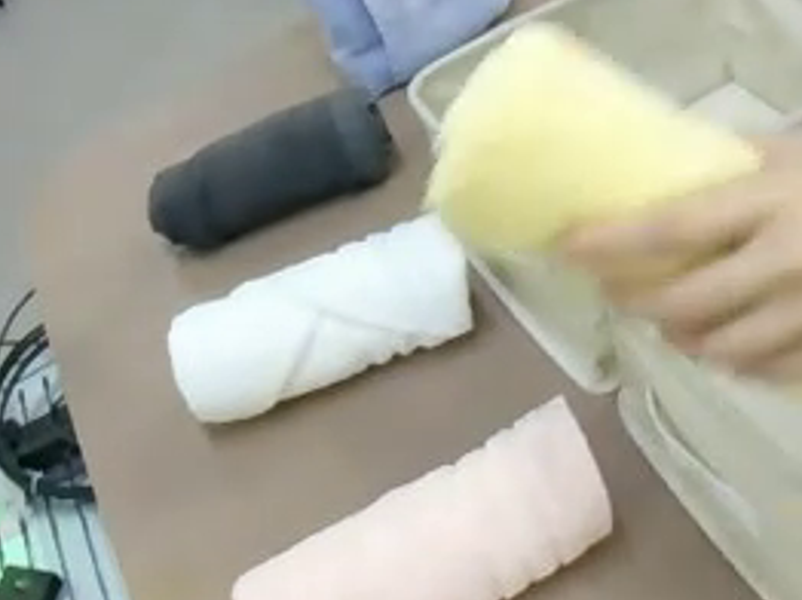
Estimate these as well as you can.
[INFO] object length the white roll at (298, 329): 20.9 centimetres.
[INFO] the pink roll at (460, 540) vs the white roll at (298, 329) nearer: The pink roll.
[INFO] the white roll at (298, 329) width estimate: 8.4 centimetres.
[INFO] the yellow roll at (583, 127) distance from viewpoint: 36.1 centimetres.
